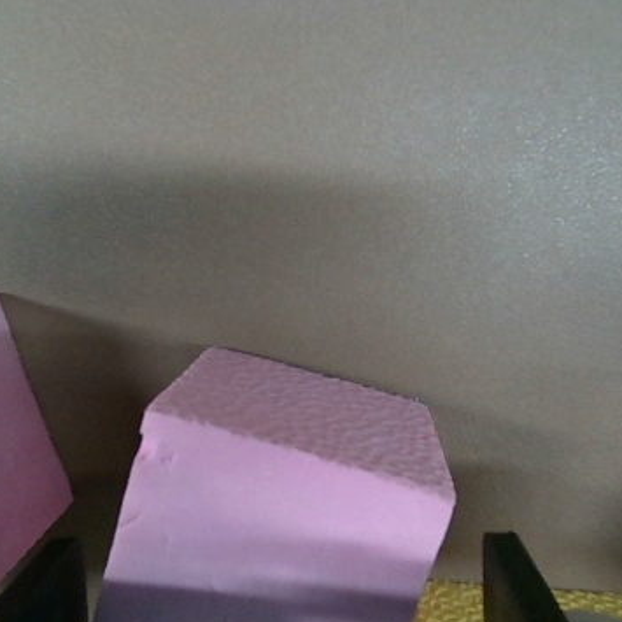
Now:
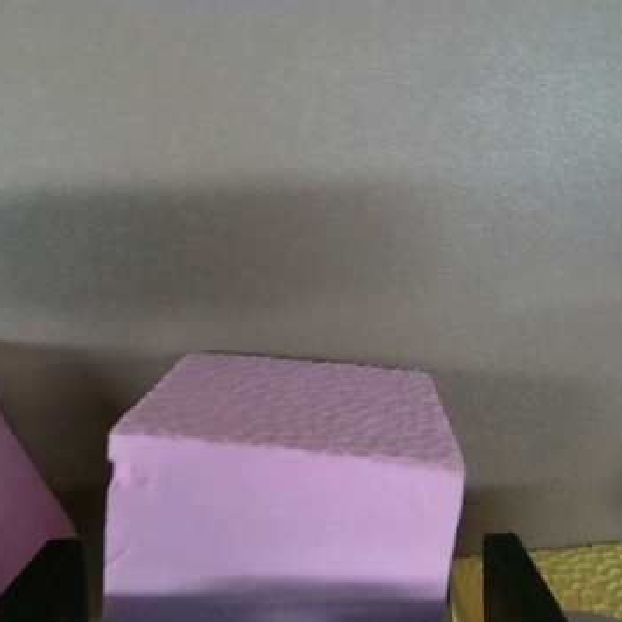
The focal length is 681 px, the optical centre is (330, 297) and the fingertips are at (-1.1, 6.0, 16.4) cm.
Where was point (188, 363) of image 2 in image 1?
[210, 356]
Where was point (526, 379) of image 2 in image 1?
[514, 426]
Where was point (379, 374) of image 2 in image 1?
[382, 397]
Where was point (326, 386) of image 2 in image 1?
[335, 400]
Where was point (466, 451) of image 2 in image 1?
[456, 482]
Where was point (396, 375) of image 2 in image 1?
[398, 402]
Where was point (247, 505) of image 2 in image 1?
[257, 496]
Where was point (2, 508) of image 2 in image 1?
[15, 461]
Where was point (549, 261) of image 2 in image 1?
[554, 323]
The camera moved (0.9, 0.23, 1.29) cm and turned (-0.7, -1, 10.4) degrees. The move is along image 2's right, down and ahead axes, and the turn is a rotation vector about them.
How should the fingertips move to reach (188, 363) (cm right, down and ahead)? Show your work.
In image 1: (210, 356)
Lens distortion: small
Corrected for the turn = (210, 356) rotated by (0.7, 1, -10.4) degrees = (234, 367)
Disparity in x = 234 - 188 = 46 px
Pixels from centre = 234 - 330 = -96 px
Depth = (focal length * move right - pixels from centre * move ahead) / disparity = (681 * 0.9 - (-96) * 1.29) / 46 = (612.9 - (-123.84)) / 46 = 736.74 / 46 = 16.0 cm
Right of the camera = (x - centre x) * depth / focal length = (188 - 330) * 16.0 / 681 = -3.3 cm
Down from the camera = (y - centre y) * depth / focal length = (363 - 297) * 16.0 / 681 = 1.6 cm
Offset = (right, down, depth) - fingertips = (-3.3, 1.6, 16.0) - (-1.1, 6.0, 16.4) = (-2.2, -4.4, -0.4) cm
Between the fingers? no
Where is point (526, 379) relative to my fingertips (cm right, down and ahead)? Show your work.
In image 1: (514, 426)
Lens distortion: small
Corrected for the turn = (514, 426) rotated by (0.7, 1, -10.4) degrees = (546, 382)
Disparity in x = 546 - 526 = 20 px
Pixels from centre = 546 - 330 = 216 px
Depth = (focal length * move right - pixels from centre * move ahead) / disparity = (681 * 0.9 - 216 * 1.29) / 20 = (612.9 - 278.64) / 20 = 334.26 / 20 = 16.7 cm
Right of the camera = (x - centre x) * depth / focal length = (526 - 330) * 16.7 / 681 = 4.8 cm
Down from the camera = (y - centre y) * depth / focal length = (379 - 297) * 16.7 / 681 = 2.0 cm
Offset = (right, down, depth) - fingertips = (4.8, 2.0, 16.7) - (-1.1, 6.0, 16.4) = (5.9, -4.0, 0.3) cm
Between the fingers? no
